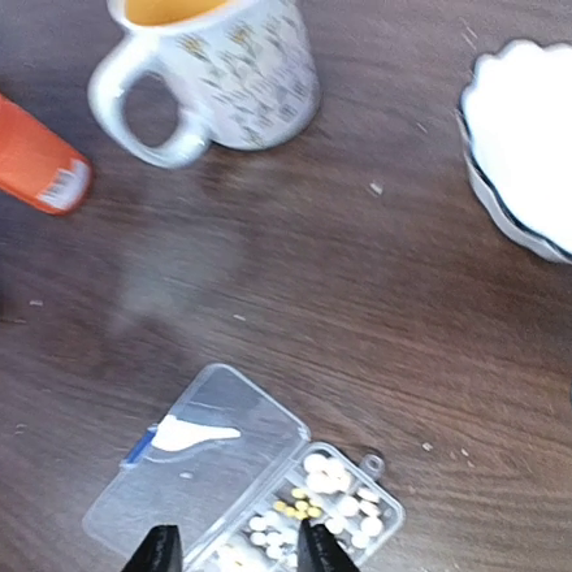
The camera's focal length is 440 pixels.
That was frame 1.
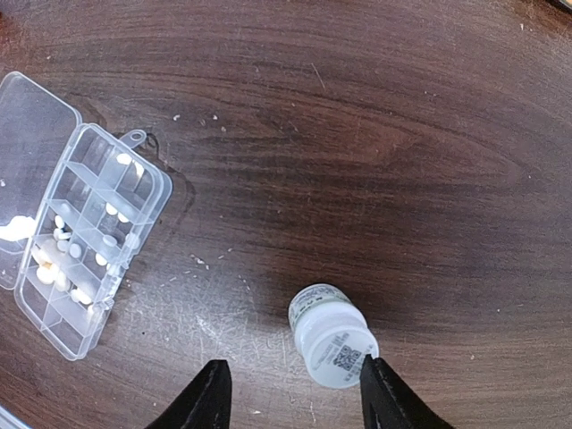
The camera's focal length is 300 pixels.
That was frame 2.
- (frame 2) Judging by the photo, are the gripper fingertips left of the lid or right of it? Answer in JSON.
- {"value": "right"}
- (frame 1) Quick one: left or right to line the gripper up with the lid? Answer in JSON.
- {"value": "left"}
